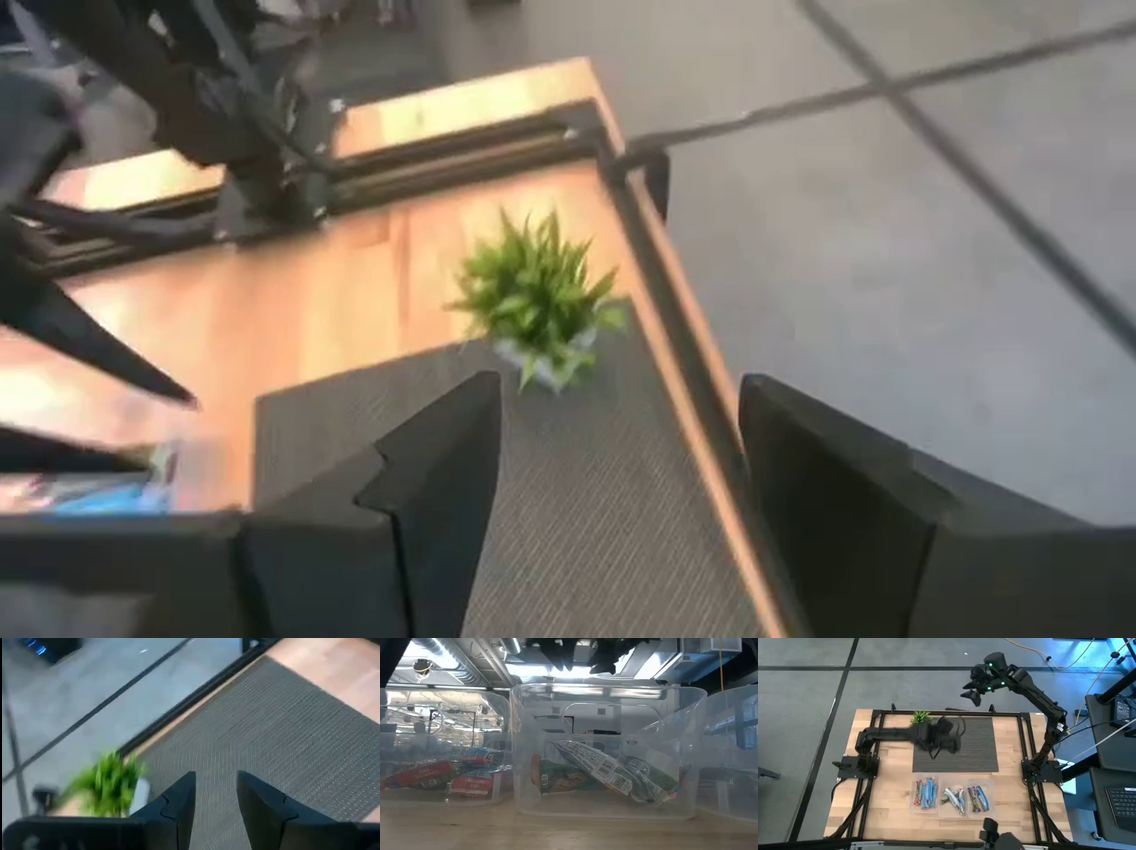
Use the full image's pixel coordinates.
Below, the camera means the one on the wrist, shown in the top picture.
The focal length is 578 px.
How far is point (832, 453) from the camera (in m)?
0.077
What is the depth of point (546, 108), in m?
0.733
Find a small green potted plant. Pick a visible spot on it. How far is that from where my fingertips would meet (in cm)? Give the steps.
Where the fingertips would meet: at (625, 417), depth ≈ 10.9 cm
Small green potted plant: at (532, 303), depth ≈ 41.9 cm
Ahead = object depth − fingertip depth = 41.9 − 10.9 = 31.0 cm
Right of the fingertips ≈ -3.8 cm
Down from the fingertips ≈ -3.0 cm
Straight-line distance = √(ahead² + right² + down²) = √(31.0² + (-3.8)² + (-3.0)²) = 31.4 cm
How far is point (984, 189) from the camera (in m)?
1.619
